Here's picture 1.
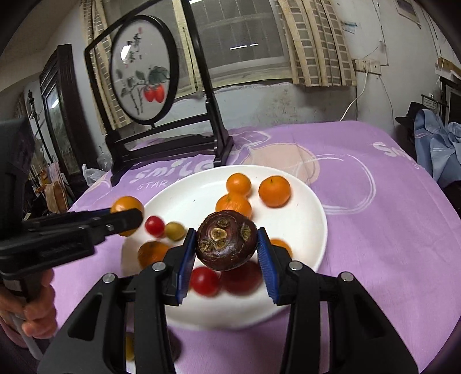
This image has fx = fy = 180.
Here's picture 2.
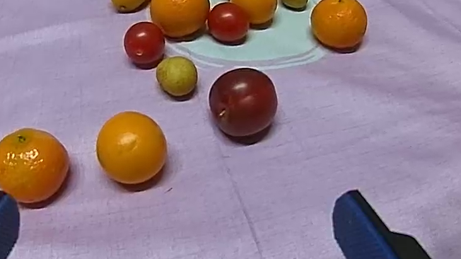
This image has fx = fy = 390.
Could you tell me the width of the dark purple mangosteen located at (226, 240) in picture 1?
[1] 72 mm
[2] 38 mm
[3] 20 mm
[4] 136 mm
2
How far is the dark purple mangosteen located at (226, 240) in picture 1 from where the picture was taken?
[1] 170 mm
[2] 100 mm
2
